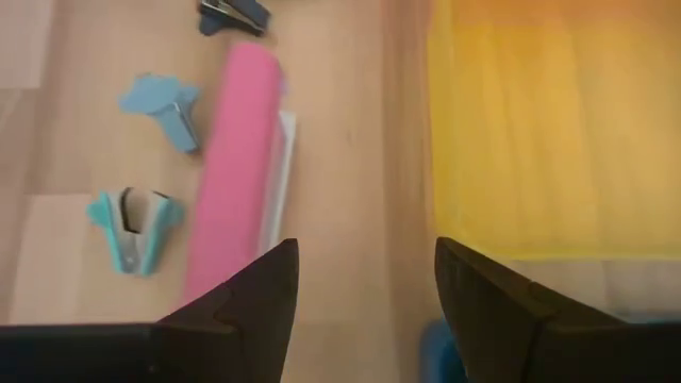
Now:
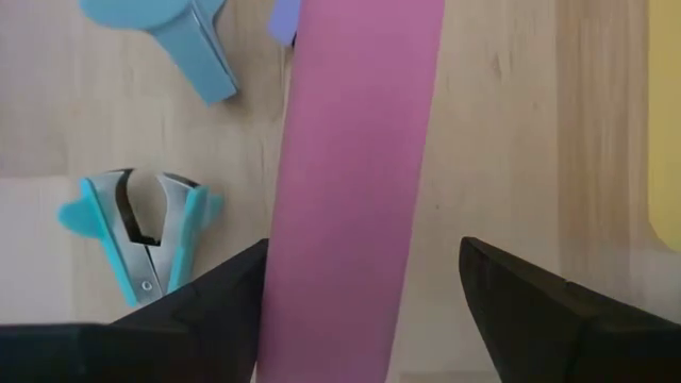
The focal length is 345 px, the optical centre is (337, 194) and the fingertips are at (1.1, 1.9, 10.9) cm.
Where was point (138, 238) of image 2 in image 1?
[128, 229]
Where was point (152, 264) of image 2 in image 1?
[135, 246]
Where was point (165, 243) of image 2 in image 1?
[144, 233]
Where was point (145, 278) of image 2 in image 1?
[129, 254]
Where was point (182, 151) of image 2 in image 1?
[162, 179]
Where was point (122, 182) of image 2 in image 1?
[124, 195]
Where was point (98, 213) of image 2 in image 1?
[107, 211]
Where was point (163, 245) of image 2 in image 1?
[142, 234]
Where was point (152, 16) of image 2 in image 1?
[151, 107]
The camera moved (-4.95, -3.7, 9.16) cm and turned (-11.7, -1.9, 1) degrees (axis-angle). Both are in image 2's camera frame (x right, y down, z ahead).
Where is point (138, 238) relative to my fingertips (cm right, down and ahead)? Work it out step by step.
In image 1: (128, 229)
Lens distortion: small
Corrected for the turn = (128, 229) rotated by (11.7, 1.9, -1) degrees = (144, 162)
Parallax in y = 162 - 238 = -76 px
Pixels from centre = 162 - 194 = -32 px
Depth = (focal length · move down - pixels from centre · move ahead) / parallax = (345 · (-3.7) - (-32) · 9.16) / (-76) = (-1276.5 - (-293.12)) / (-76) = -983.38 / (-76) = 12.9 cm
Right of the camera = (x - centre x) · depth / focal length = (138 - 337) · 12.9 / 345 = -7.4 cm
Down from the camera = (y - centre y) · depth / focal length = (238 - 194) · 12.9 / 345 = 1.6 cm
From the fingertips = (right, down, depth) - fingertips = (-7.4, 1.6, 12.9) - (1.1, 1.9, 10.9) = (-8.5, -0.3, 2.0) cm
Between the fingers? no
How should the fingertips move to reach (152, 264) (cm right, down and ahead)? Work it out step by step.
In image 1: (135, 246)
Lens distortion: small
Corrected for the turn = (135, 246) rotated by (11.7, 1.9, -1) degrees = (152, 178)
Parallax in y = 178 - 264 = -86 px
Pixels from centre = 178 - 194 = -16 px
Depth = (focal length · move down - pixels from centre · move ahead) / parallax = (345 · (-3.7) - (-16) · 9.16) / (-86) = (-1276.5 - (-146.56)) / (-86) = -1129.94 / (-86) = 13.1 cm
Right of the camera = (x - centre x) · depth / focal length = (152 - 337) · 13.1 / 345 = -7.0 cm
Down from the camera = (y - centre y) · depth / focal length = (264 - 194) · 13.1 / 345 = 2.7 cm
From the fingertips = (right, down, depth) - fingertips = (-7.0, 2.7, 13.1) - (1.1, 1.9, 10.9) = (-8.1, 0.8, 2.2) cm
Between the fingers? no
